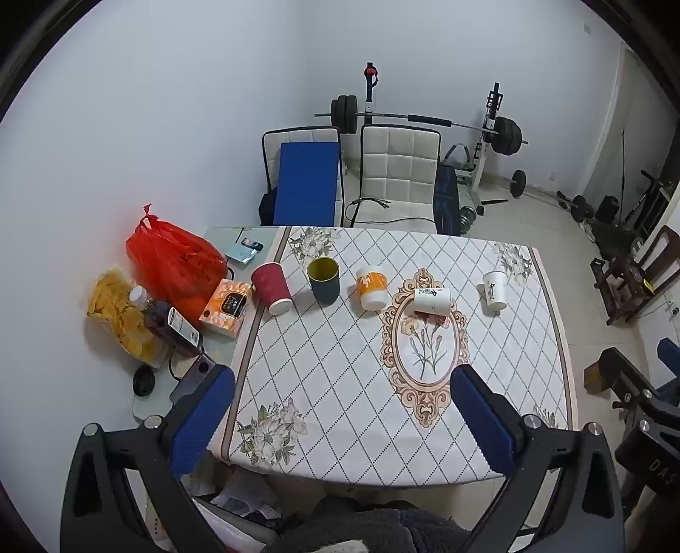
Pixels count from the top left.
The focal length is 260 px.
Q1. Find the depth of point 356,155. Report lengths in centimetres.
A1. Somewhere near 213.7 centimetres.

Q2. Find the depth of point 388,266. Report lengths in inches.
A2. The camera is 28.2 inches from point 388,266.

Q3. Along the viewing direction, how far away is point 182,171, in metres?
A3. I'd say 0.663 metres.

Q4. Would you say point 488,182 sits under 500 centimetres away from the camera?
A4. Yep

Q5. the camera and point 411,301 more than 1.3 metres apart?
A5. Nope

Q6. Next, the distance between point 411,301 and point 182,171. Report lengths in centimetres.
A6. That's roughly 79.5 centimetres.

